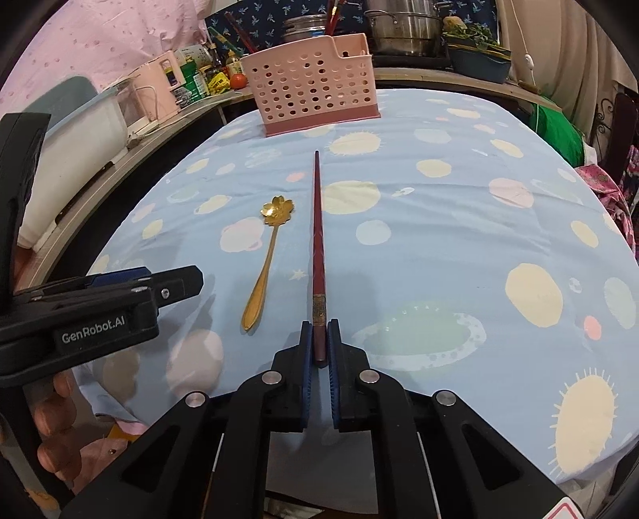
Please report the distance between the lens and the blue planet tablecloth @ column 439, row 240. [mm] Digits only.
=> 152
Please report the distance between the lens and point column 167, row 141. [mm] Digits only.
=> 427
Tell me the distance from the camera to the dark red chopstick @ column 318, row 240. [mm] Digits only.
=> 166
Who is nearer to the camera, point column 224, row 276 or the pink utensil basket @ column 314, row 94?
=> point column 224, row 276
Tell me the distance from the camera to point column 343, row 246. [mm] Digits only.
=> 166
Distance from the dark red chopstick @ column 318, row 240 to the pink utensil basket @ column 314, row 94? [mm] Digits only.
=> 263
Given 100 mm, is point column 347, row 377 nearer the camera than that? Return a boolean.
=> True
